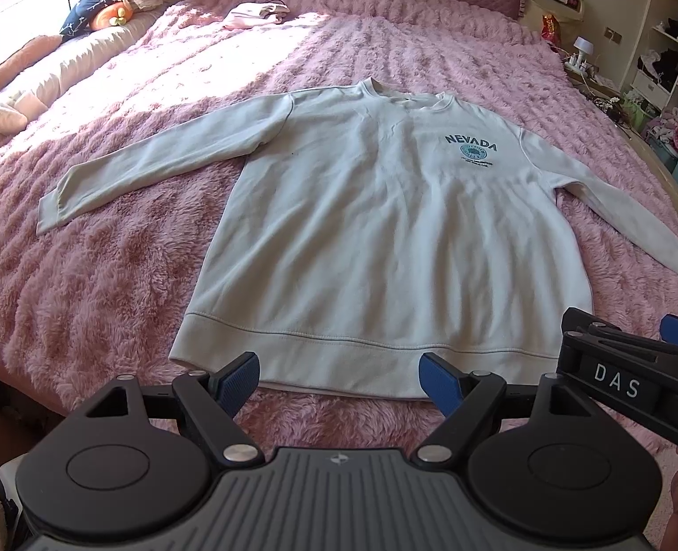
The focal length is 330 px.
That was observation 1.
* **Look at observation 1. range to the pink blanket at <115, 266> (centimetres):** 32.6
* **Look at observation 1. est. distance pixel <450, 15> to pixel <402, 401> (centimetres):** 177.3
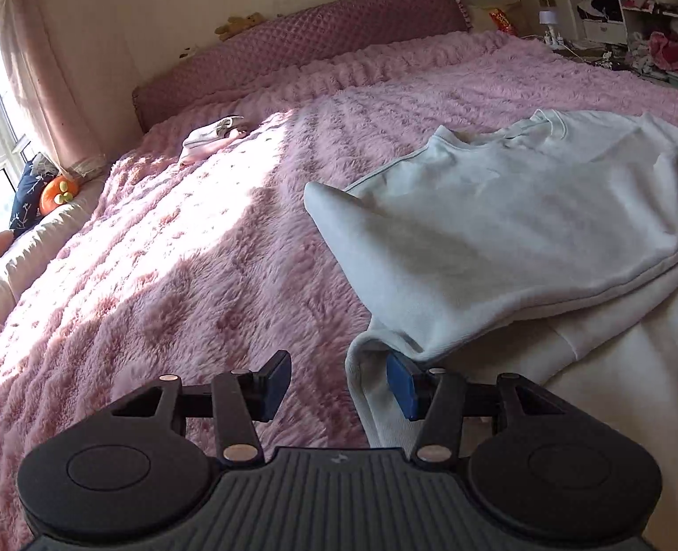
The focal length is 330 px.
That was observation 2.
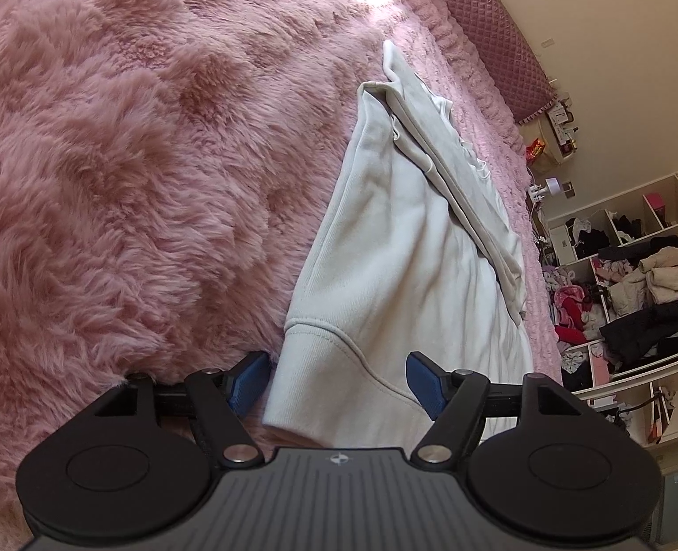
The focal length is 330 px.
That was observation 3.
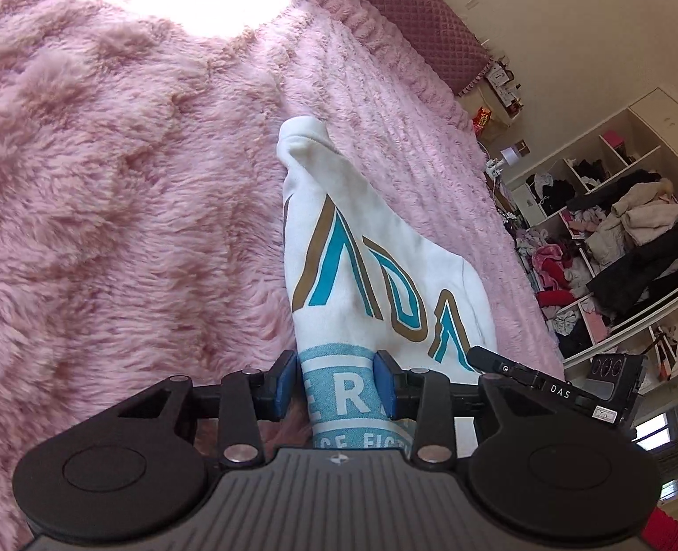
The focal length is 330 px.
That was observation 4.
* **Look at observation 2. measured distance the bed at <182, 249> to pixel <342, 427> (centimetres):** 31.4
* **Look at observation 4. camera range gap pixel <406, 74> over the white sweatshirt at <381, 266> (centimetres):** 104.8
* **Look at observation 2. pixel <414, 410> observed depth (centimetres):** 10.0
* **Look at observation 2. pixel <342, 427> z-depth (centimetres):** 14.2
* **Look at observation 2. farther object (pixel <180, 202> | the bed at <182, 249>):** pixel <180, 202>
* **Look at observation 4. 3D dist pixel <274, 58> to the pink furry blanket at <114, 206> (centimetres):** 33.0
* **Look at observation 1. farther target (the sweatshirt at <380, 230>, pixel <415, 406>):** sweatshirt at <380, 230>
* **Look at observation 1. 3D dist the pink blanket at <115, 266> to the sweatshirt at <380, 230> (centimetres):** 30.9
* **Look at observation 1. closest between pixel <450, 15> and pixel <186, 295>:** pixel <186, 295>
